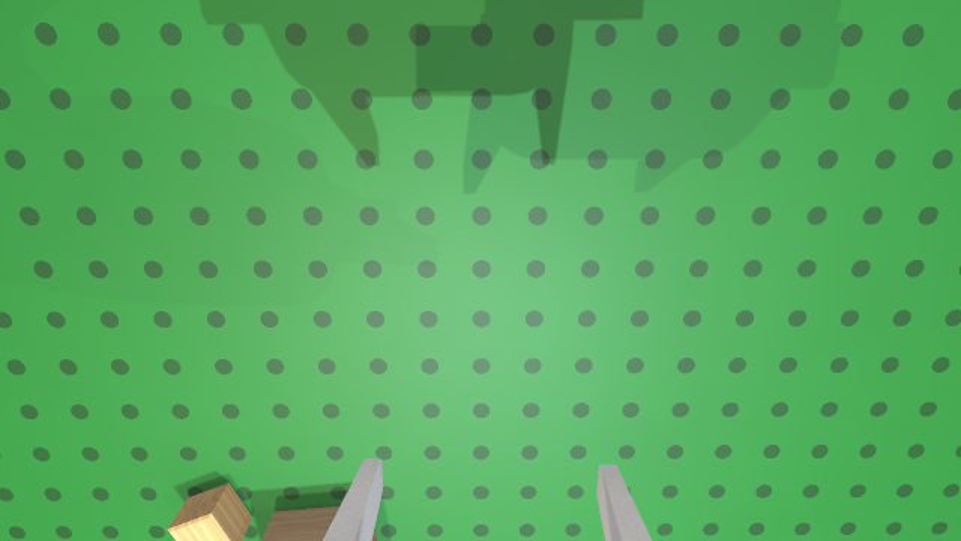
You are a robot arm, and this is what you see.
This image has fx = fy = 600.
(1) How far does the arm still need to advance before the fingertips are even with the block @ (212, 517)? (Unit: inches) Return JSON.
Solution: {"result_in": 3.7}
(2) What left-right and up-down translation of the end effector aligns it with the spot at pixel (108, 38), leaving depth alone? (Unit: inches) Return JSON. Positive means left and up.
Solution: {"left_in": 6.1, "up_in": 4.2}
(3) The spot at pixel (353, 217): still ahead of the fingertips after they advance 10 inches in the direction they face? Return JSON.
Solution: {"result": false}
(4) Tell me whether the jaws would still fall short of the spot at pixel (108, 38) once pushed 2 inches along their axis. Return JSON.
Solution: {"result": true}
